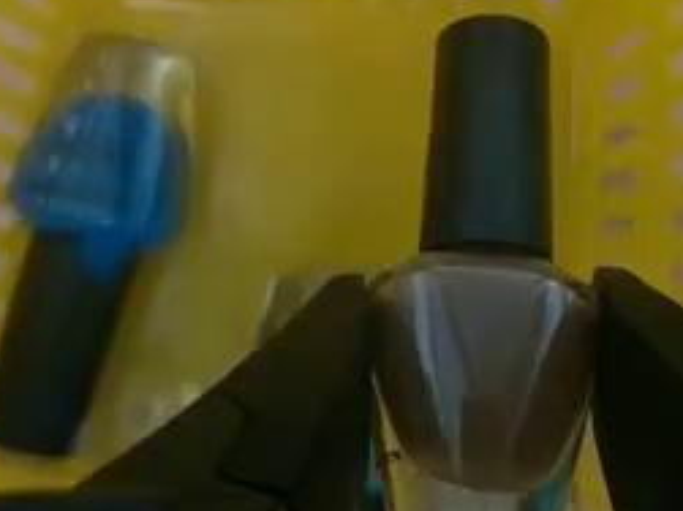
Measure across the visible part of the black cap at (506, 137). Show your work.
Real size ≈ 1.5 cm
Endpoints: (431, 137), (548, 137)
Size in pixels = 548 − 431 = 117 px
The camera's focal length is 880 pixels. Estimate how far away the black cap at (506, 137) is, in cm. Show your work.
Distance = focal length × real size / size in pixels = 880 × 1.5 / 117 = 11.3 cm
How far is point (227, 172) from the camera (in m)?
0.15
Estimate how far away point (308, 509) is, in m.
0.06
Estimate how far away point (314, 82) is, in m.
0.15
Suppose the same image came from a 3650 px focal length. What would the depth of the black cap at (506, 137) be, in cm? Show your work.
Distance = focal length × real size / size in pixels = 3650 × 1.5 / 117 = 46.8 cm
